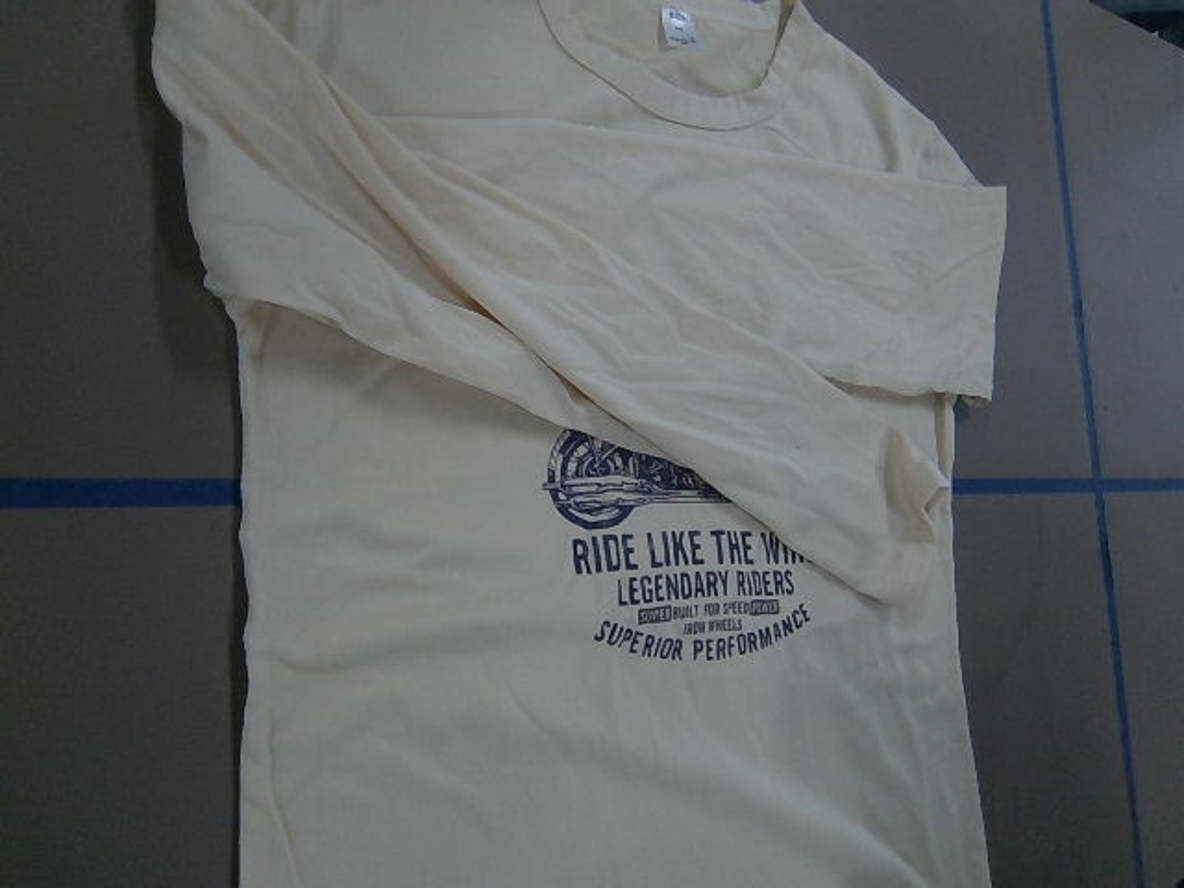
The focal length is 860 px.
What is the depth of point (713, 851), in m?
0.40
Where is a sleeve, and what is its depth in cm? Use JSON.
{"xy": [322, 221], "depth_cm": 34.1}
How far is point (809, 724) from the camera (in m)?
0.45
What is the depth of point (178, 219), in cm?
32.5
